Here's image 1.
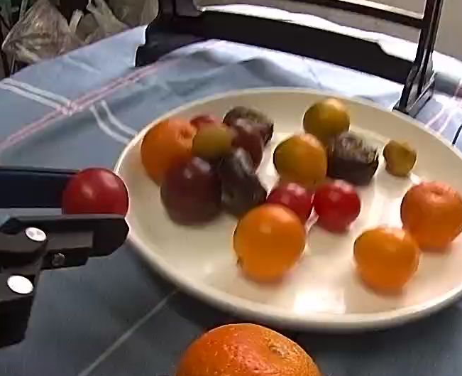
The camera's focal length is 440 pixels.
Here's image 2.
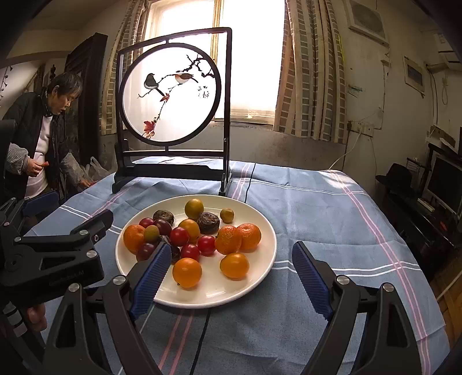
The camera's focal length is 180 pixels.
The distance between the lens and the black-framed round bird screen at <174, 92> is 15.4 inches.
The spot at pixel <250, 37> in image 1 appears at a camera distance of 21.0 inches.
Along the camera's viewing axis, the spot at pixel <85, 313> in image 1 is 8.9 inches out.
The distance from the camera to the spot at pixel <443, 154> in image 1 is 12.5 inches.
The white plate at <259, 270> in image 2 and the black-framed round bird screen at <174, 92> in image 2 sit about 17.7 inches from each other.
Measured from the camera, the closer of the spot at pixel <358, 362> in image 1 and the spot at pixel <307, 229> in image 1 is the spot at pixel <358, 362> in image 1.
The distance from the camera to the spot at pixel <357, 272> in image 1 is 9.6 inches.
